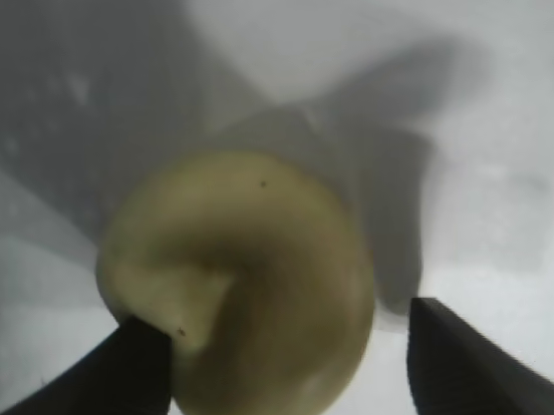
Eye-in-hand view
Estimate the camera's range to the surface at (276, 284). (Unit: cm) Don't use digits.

Ten centimetres

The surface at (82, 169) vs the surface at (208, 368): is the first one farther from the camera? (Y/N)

Y

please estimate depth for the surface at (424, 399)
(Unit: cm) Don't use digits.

Eleven centimetres

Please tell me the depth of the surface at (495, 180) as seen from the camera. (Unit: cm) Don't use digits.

Twelve centimetres

